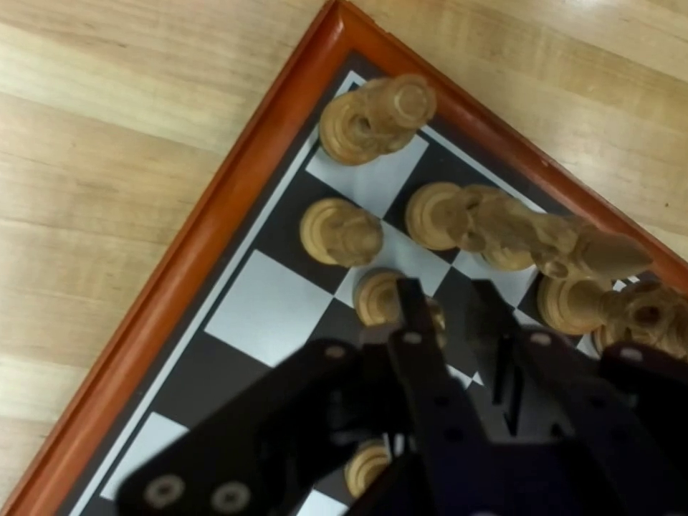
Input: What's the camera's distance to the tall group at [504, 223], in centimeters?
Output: 17.4 centimeters or so.
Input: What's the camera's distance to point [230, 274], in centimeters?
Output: It's about 22.0 centimeters away.
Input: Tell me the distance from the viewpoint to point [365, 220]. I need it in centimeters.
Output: I'd estimate 17.5 centimeters.
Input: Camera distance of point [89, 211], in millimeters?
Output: It's 225 millimeters away.
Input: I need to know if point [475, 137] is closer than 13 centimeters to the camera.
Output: No
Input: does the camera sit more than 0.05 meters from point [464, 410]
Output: Yes
